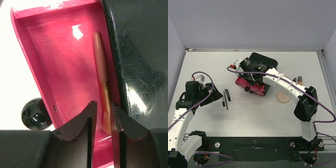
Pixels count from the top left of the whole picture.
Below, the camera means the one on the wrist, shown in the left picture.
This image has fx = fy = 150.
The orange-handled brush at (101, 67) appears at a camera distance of 15.5 cm.
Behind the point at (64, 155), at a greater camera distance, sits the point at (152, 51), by 6.1 cm.
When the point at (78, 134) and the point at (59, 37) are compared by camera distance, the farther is the point at (59, 37).
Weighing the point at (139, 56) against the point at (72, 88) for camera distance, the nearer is the point at (139, 56).
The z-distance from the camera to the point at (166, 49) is 11.5 cm.
